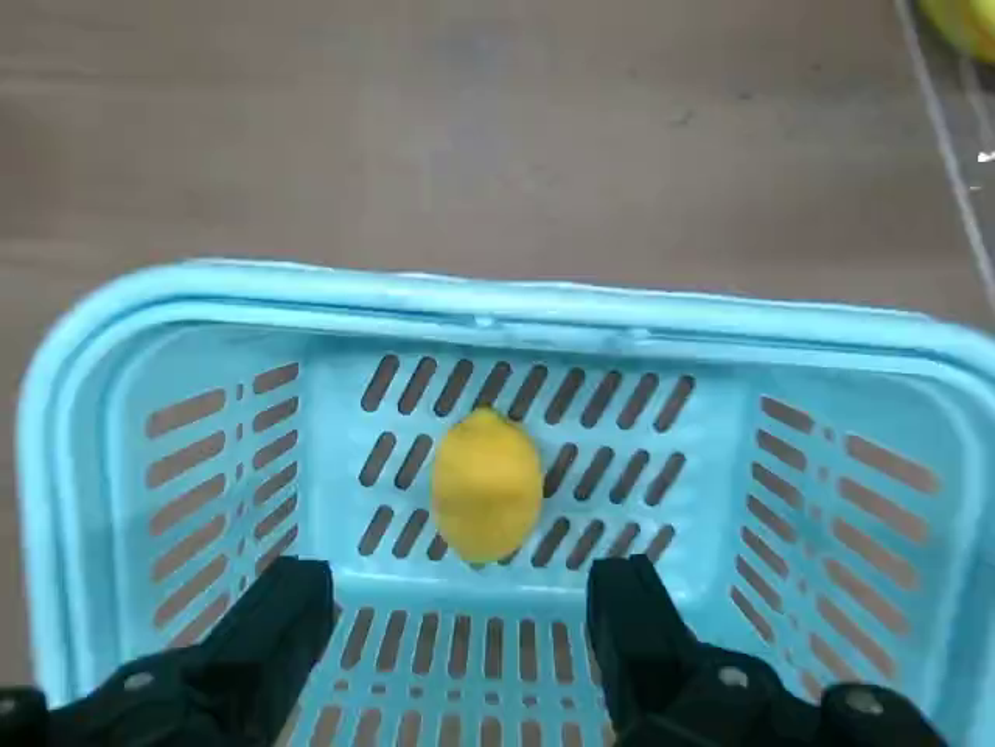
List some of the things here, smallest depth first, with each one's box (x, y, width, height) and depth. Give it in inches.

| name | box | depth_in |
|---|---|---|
| light blue plastic basket | [19, 261, 976, 484] | 11.3 |
| yellow green fruit | [431, 408, 112, 155] | 12.1 |

